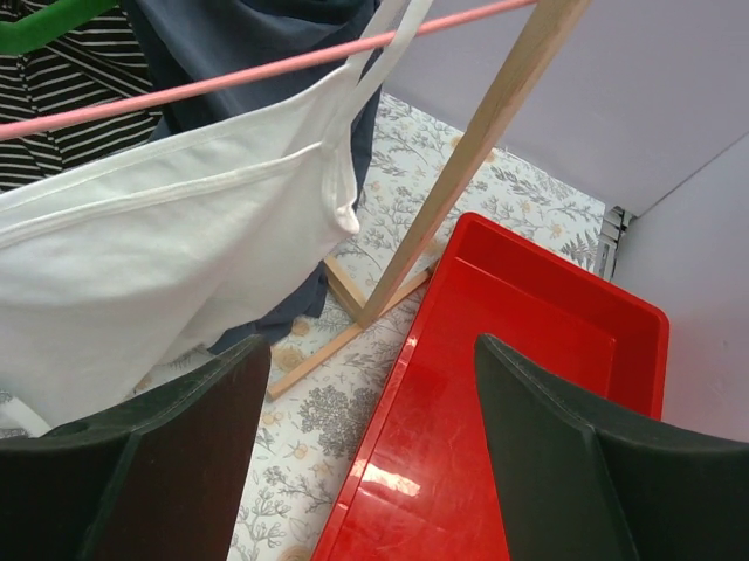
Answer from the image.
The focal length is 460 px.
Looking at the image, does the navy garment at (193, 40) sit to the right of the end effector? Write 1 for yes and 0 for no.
0
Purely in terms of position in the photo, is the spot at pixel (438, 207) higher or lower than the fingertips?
higher
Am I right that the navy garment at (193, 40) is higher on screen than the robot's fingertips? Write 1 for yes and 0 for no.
1
